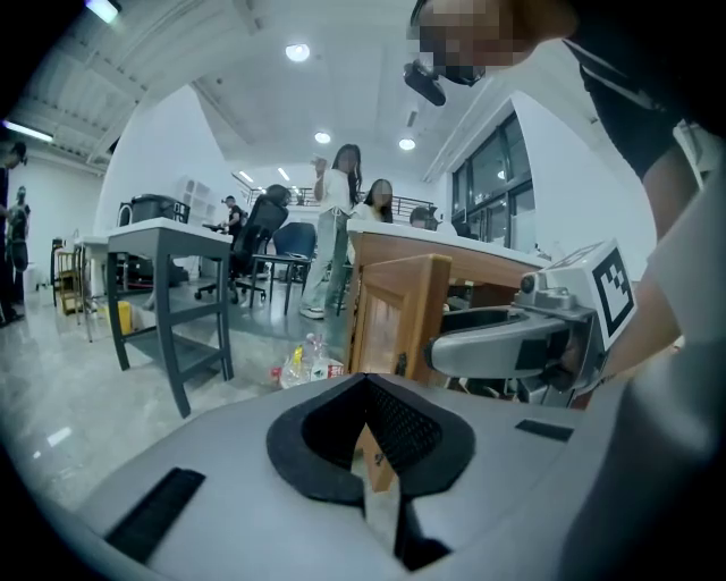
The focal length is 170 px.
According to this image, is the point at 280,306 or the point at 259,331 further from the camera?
the point at 280,306

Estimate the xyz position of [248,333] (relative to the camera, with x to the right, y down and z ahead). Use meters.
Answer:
(-0.607, 0.240, 0.789)

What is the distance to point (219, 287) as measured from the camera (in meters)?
0.683

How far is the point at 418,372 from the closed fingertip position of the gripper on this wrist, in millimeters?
56

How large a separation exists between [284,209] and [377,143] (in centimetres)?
542.5

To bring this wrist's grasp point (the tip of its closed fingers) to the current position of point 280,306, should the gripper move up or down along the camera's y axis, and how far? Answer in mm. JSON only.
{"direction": "down", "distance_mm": 107}

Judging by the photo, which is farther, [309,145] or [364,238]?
[309,145]

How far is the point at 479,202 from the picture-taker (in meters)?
3.681

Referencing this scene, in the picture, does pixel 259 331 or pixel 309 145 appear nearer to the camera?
pixel 259 331

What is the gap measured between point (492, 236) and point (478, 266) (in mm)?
4252

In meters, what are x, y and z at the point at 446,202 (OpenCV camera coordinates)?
(2.757, -2.864, 5.114)

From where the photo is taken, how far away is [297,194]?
18.590 feet

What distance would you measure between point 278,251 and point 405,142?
5.674 meters

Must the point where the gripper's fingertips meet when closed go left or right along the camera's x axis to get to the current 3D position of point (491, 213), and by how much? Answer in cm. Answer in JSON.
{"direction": "right", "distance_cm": 307.4}

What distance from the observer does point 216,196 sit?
8.864ft

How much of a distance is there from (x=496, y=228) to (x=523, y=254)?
411.3cm

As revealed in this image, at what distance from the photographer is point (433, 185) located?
235.17 inches

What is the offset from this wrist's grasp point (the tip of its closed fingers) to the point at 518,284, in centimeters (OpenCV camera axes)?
(41.1, -6.2, 26.3)

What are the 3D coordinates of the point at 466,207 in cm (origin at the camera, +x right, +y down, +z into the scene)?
(302.3, -237.9, 436.3)

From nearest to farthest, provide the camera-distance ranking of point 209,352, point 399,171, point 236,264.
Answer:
point 209,352
point 236,264
point 399,171

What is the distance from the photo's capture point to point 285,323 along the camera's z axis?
0.988 metres

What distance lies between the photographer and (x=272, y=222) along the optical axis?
1.402 meters

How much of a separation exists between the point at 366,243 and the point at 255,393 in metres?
0.896

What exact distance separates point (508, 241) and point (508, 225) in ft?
1.137

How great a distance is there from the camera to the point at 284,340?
2.537 feet

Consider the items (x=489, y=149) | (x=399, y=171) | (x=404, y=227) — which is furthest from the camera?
(x=399, y=171)

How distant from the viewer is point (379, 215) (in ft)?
4.336
